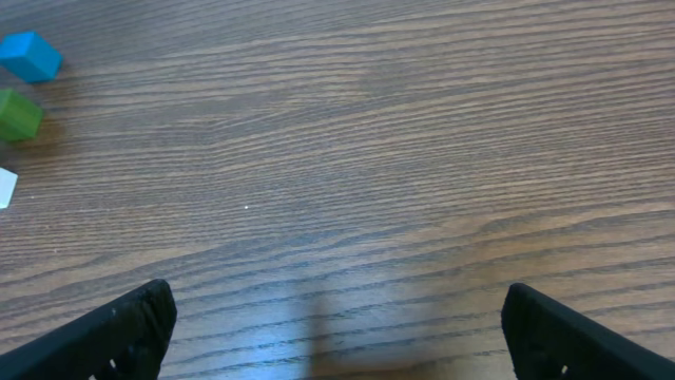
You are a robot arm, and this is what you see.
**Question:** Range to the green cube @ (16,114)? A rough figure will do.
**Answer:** 0.25 m.

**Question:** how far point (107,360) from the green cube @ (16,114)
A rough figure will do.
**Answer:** 0.27 m.

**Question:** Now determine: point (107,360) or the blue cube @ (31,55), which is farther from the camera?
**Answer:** The blue cube @ (31,55).

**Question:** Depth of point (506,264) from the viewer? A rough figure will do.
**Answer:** 0.18 m.

